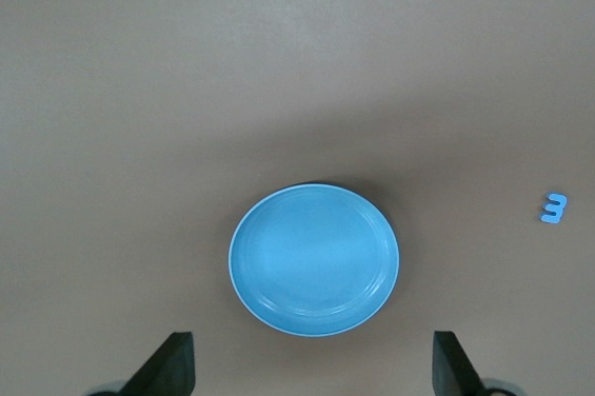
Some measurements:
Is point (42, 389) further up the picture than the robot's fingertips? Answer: No.
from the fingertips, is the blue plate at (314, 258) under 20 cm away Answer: No.
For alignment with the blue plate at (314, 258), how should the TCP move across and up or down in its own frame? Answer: Left: 2.1 cm, down: 5.3 cm.
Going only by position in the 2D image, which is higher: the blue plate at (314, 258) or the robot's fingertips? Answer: The blue plate at (314, 258).
